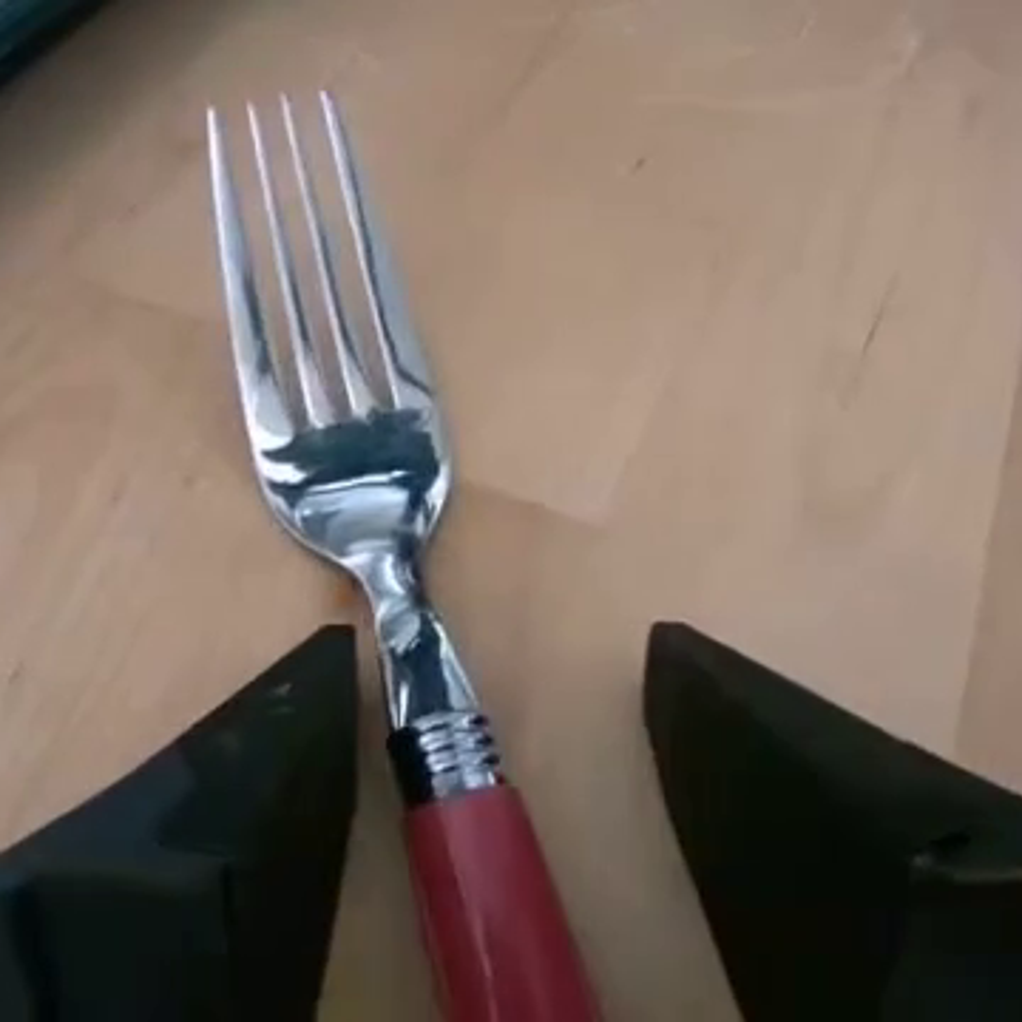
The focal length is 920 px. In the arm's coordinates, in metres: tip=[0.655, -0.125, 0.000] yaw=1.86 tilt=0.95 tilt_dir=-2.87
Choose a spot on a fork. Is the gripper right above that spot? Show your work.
Fork: pixel (356, 469)
Where the gripper would land: (501, 684)
Error right in the picture ≈ -0.017 m
Error up in the picture ≈ 0.026 m
Picture right, in the arm's axes = (cos(yaw), sin(yaw)) = (cos(1.86), sin(1.86)) = (-0.285, 0.958)
Picture up, in the arm's axes = (-sin(yaw), cos(yaw)) = (-0.958, -0.285)
Move = error right · picture right + error up · picture up = -0.017 · (-0.285, 0.958) + 0.026 · (-0.958, -0.285) = (-0.020, -0.024) m
New position = tip + move = (0.655, -0.125) + (-0.020, -0.024) = (0.635, -0.149) m
Length of the move = √((-0.020)² + (-0.024)²) = 0.031 m
Lined up (within 0.02 m)? 0.031 ≥ 0.02, so no
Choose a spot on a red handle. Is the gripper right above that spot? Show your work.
Red handle: pixel (495, 881)
Where the gripper would land: (501, 684)
Error right in the picture ≈ -0.002 m
Error up in the picture ≈ -0.024 m
Picture right, in the arm's axes = (cos(yaw), sin(yaw)) = (cos(1.86), sin(1.86)) = (-0.285, 0.958)
Picture up, in the arm's axes = (-sin(yaw), cos(yaw)) = (-0.958, -0.285)
Move = error right · picture right + error up · picture up = -0.002 · (-0.285, 0.958) + (-0.024) · (-0.958, -0.285) = (0.024, 0.005) m
New position = tip + move = (0.655, -0.125) + (0.024, 0.005) = (0.679, -0.120) m
Length of the move = √(0.024² + 0.005²) = 0.025 m
Lined up (within 0.02 m)? 0.025 ≥ 0.02, so no
